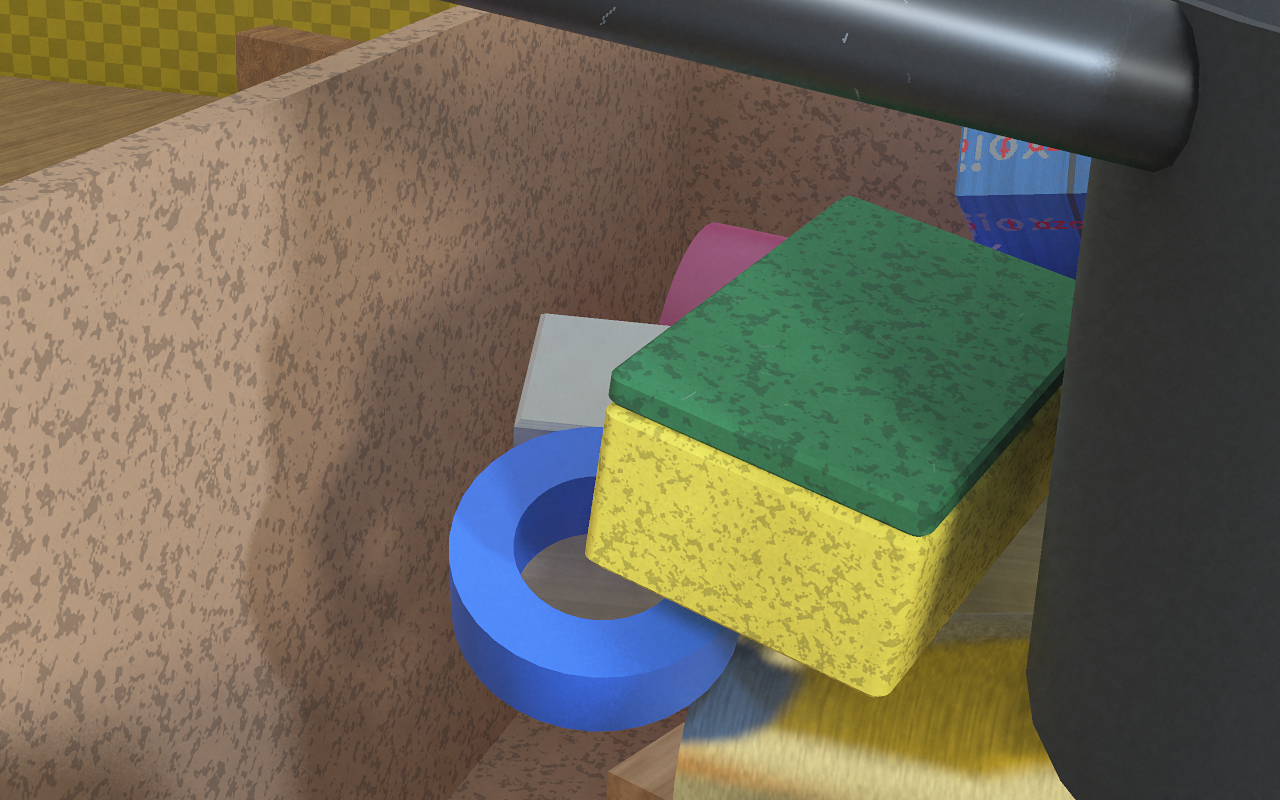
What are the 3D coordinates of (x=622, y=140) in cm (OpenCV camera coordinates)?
(-0.5, -7.8, 58.8)

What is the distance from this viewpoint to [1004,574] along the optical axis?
0.396 m

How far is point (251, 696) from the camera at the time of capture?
1.386 feet

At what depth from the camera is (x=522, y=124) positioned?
0.511 m

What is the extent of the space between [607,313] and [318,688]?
18.8 centimetres

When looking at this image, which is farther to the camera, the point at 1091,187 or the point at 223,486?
the point at 223,486

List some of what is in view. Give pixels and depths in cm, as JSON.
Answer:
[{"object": "sponge", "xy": [837, 440], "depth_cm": 30.7}]

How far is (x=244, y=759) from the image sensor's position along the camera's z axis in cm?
42.5

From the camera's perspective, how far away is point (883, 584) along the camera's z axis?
0.997 ft

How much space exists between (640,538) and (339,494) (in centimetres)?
13.8

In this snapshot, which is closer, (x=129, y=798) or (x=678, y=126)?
(x=129, y=798)

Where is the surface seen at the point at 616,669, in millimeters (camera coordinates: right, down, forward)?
(-4, 47, 344)

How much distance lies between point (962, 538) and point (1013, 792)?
48 mm

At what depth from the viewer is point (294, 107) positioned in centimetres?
39.5

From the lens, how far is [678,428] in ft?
1.025

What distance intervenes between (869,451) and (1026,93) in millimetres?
80

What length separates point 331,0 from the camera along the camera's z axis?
3.798m
